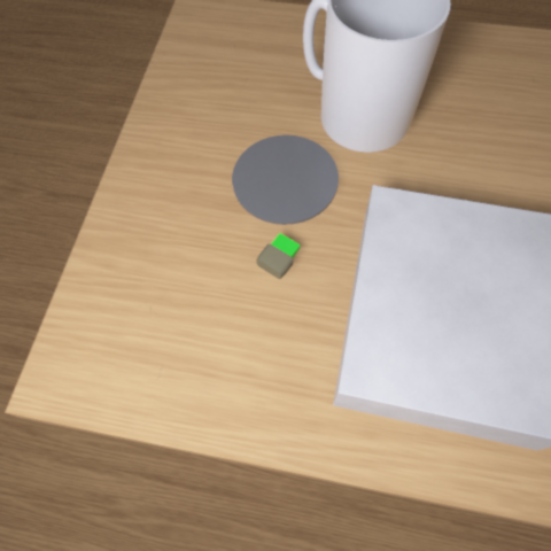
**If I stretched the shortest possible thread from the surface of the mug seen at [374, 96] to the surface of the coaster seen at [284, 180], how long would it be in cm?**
1.6 cm.

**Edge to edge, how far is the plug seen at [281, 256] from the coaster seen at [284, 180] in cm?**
1.7 cm.

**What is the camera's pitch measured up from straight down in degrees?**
25°.

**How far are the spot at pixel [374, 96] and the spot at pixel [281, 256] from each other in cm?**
15.7 cm.

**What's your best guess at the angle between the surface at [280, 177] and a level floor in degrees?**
0°.

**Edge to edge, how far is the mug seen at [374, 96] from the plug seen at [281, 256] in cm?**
12.3 cm.

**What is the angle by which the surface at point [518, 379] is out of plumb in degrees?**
90°.

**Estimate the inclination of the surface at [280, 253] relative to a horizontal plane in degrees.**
7°.

